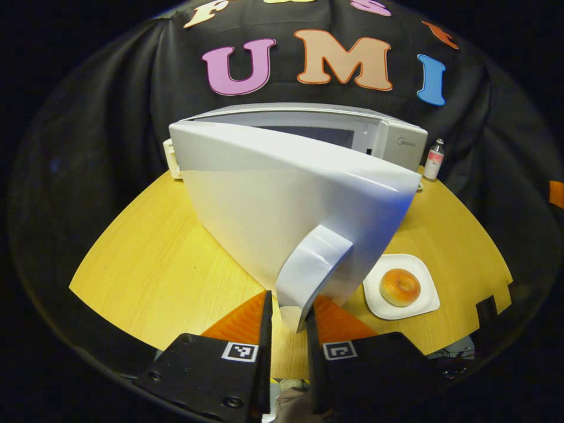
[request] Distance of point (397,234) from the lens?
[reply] 13.6 inches
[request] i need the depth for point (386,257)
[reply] 11.4 inches
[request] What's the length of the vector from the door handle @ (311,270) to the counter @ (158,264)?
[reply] 13.1 inches
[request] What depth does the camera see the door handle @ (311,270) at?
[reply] 3.5 inches
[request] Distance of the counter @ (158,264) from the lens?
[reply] 11.4 inches
